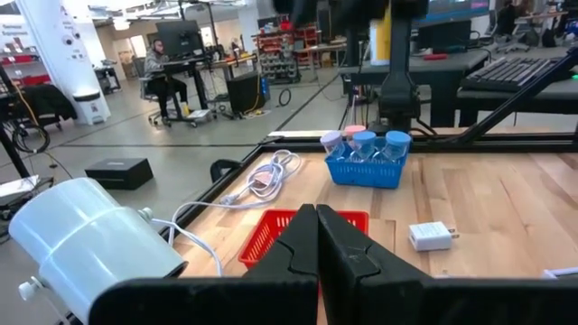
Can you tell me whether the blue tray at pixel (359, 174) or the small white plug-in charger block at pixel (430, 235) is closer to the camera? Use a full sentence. Measured from the camera, the closer of the blue tray at pixel (359, 174) and the small white plug-in charger block at pixel (430, 235) is the small white plug-in charger block.
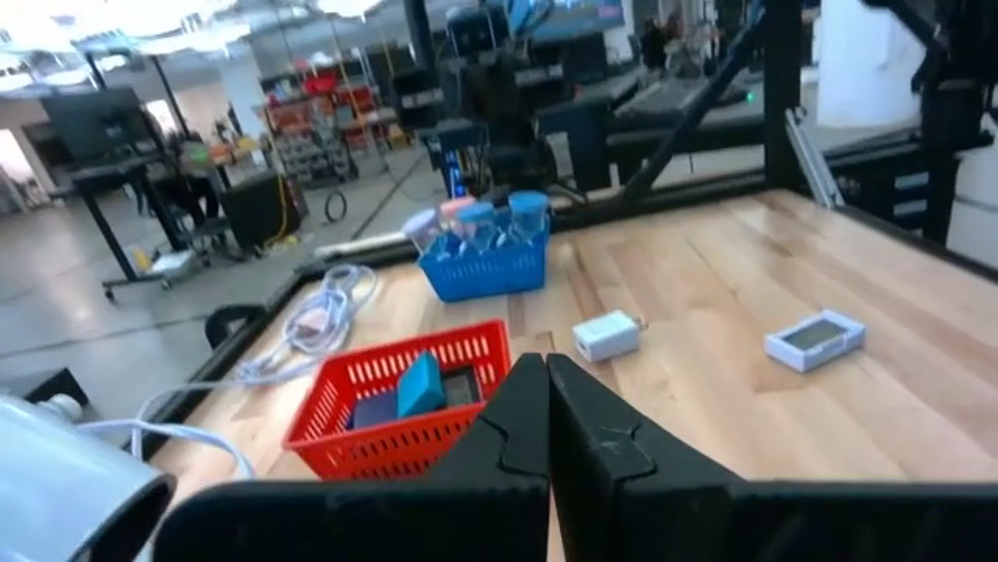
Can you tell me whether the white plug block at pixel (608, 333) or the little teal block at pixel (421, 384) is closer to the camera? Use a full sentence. Measured from the camera, the closer of the white plug block at pixel (608, 333) and the little teal block at pixel (421, 384) is the little teal block.
